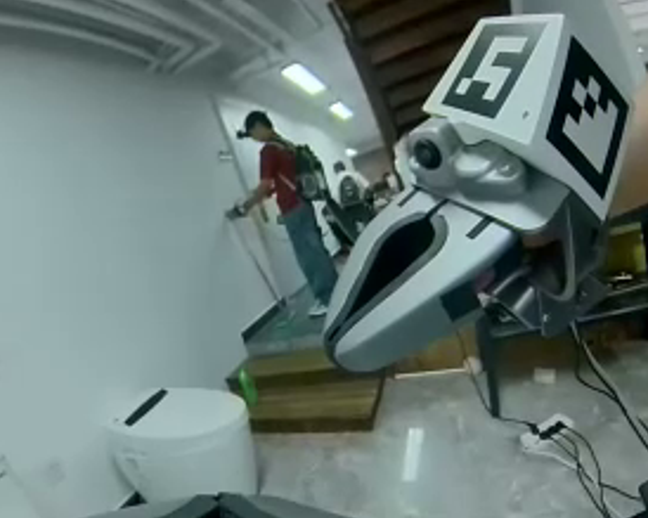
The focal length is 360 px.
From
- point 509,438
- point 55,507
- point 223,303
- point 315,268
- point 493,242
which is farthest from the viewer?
point 315,268

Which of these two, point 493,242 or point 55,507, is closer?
point 493,242

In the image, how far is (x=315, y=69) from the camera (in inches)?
172.03

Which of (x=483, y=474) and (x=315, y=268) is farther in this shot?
(x=315, y=268)

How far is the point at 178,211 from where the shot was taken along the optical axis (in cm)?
231.9

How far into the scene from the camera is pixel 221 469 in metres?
1.186

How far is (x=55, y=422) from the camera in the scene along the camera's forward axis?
110.6cm

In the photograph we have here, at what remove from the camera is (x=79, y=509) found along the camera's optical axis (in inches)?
41.38

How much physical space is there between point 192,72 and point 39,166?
2.140 m

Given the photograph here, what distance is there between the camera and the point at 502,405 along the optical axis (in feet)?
5.343

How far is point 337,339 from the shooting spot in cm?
17.9

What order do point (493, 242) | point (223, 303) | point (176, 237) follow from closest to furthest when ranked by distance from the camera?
point (493, 242), point (176, 237), point (223, 303)

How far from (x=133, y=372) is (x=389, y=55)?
3386mm

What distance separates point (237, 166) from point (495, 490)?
3.118 m

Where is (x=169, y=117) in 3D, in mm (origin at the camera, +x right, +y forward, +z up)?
(-1118, 2510, 1125)

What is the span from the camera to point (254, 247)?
10.443ft

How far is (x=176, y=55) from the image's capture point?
8.140 ft

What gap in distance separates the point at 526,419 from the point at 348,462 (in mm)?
821

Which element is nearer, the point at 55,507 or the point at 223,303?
the point at 55,507

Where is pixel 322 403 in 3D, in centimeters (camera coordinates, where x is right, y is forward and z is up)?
(1.7, 186.9, -77.8)

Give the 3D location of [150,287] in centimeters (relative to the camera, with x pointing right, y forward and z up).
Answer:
(-98.3, 187.2, -14.6)

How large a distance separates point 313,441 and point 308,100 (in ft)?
15.304

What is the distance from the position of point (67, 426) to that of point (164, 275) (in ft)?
3.537
